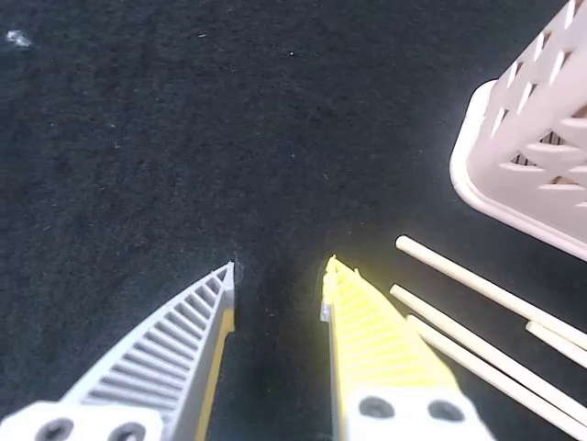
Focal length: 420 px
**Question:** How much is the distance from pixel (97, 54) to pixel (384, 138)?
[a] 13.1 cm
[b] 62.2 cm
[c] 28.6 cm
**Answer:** a

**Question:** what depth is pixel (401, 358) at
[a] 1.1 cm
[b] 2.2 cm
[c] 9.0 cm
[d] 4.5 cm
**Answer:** c

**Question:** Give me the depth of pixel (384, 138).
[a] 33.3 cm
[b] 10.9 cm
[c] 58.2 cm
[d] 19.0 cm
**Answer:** d

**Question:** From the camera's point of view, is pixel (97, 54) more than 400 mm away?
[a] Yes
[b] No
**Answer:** b

